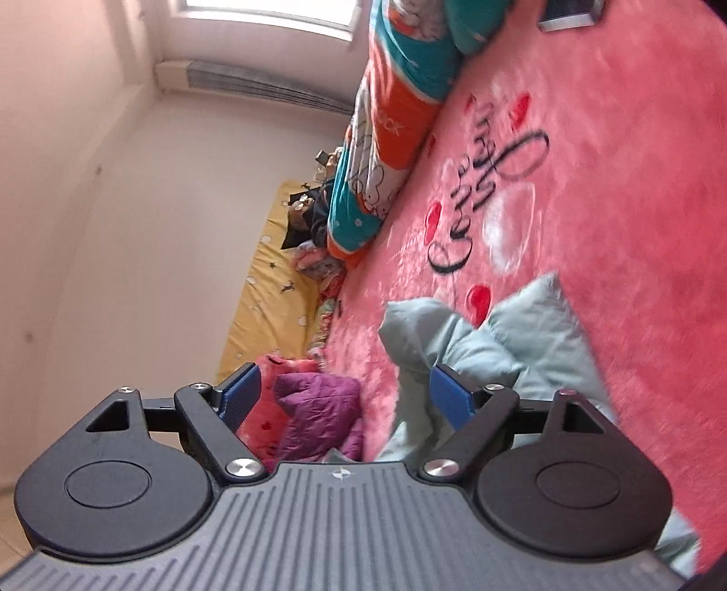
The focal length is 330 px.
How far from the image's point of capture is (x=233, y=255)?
2.077 m

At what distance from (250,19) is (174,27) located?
2.420 ft

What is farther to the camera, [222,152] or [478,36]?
[222,152]

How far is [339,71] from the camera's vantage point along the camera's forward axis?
7.004 feet

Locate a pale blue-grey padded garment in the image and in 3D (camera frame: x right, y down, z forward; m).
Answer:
[514, 359], at (0.098, 0.040, 0.171)

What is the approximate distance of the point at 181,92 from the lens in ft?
8.190

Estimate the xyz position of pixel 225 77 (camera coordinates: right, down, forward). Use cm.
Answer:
(-97.8, -176.7, 227.2)

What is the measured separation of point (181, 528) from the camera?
37 millimetres

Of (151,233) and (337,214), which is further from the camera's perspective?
(151,233)

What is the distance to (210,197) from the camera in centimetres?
219.0

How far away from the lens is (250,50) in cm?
208.1

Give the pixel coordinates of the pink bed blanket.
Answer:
[636, 191]

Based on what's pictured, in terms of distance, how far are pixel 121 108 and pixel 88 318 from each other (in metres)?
1.729

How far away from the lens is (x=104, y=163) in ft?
6.703

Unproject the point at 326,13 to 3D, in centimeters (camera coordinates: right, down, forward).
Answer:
(-10.8, -192.4, 175.3)

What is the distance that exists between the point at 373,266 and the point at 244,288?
1.215 metres

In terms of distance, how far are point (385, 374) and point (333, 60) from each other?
7.681 ft

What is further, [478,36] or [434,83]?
[434,83]

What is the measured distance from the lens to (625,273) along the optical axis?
153mm
